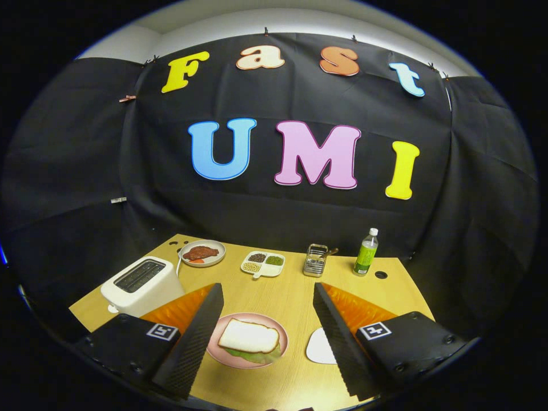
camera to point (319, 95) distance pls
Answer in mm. 657 mm
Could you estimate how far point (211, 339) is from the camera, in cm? 31.8 cm
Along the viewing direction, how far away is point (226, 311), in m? 0.444 m
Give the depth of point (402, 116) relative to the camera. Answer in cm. 61.2 cm
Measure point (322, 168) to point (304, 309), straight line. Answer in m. 0.603 m
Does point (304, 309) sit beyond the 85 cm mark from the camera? no
